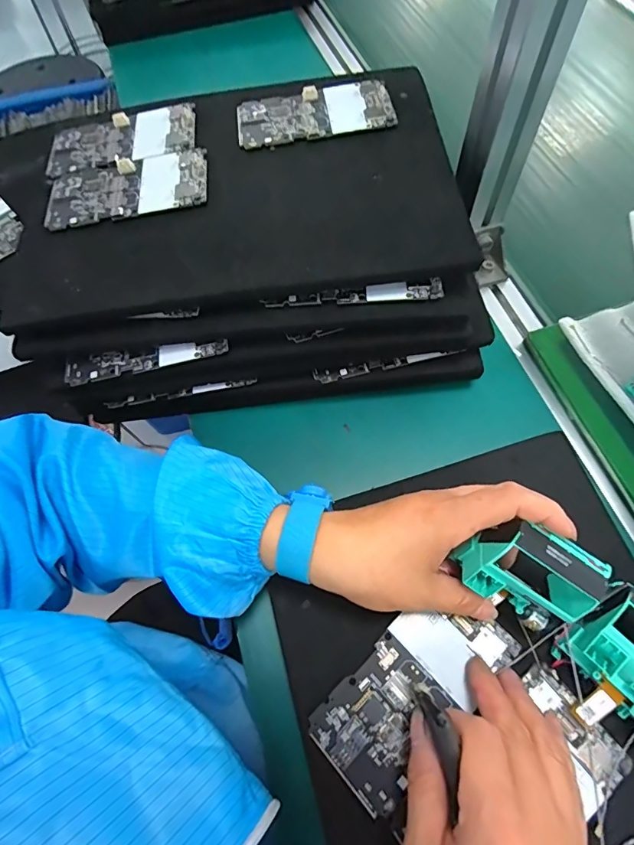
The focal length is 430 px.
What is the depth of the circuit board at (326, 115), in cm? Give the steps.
Edges: (236, 126), (391, 100)
Real span ~ 13.3 cm
Span in the image = sqrt((391 - 236)**2 + (126 - 100)**2) = 157 px
Distance from the camera = focal length * real span / span in the image = 430 * 13.3 / 157 = 36.4 cm
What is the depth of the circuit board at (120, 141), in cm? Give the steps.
Edges: (49, 154), (195, 122)
Real span ~ 13.0 cm
Span in the image = sqrt((195 - 49)**2 + (154 - 122)**2) = 149 px
Distance from the camera = focal length * real span / span in the image = 430 * 13.0 / 149 = 37.5 cm
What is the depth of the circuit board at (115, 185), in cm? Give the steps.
Edges: (48, 203), (207, 174)
Real span ~ 13.0 cm
Span in the image = sqrt((207 - 48)**2 + (203 - 174)**2) = 162 px
Distance from the camera = focal length * real span / span in the image = 430 * 13.0 / 162 = 34.5 cm
